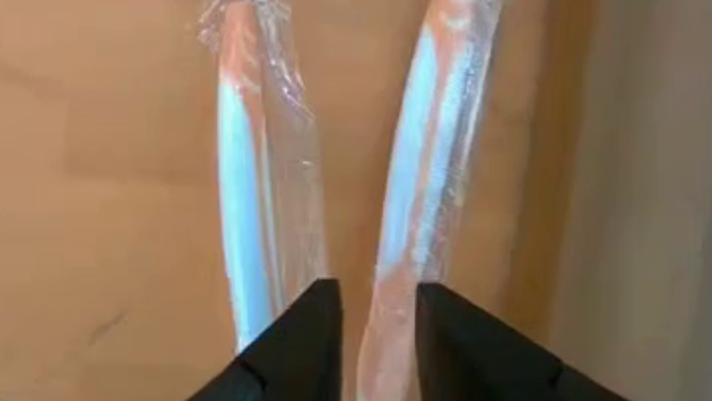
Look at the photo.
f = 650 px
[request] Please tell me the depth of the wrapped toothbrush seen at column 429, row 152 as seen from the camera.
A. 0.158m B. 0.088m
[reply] A.
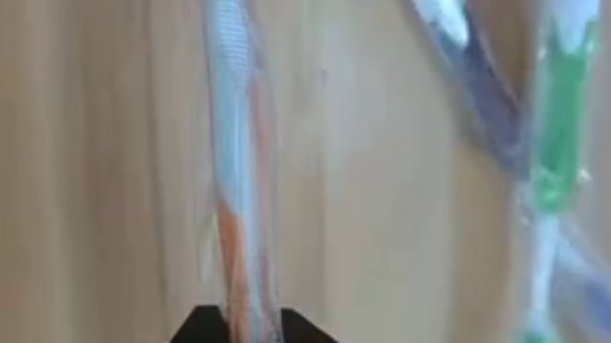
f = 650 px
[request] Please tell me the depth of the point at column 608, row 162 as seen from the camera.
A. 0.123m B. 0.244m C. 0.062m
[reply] B.
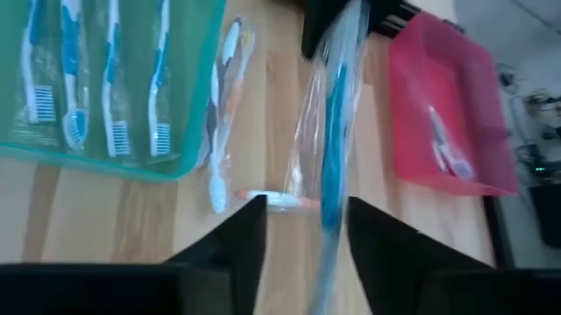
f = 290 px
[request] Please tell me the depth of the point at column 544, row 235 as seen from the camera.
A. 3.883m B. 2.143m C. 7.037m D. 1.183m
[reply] B.
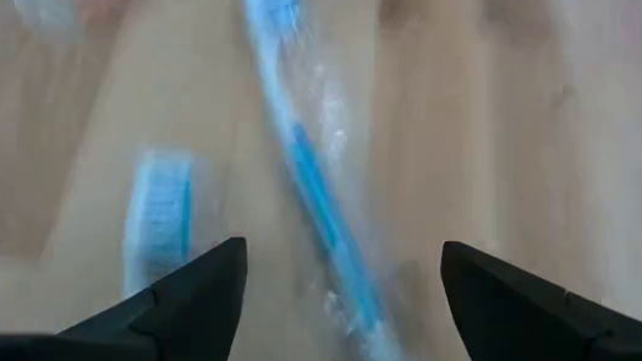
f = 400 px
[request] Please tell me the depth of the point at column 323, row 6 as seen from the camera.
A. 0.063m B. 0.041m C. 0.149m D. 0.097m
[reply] C.
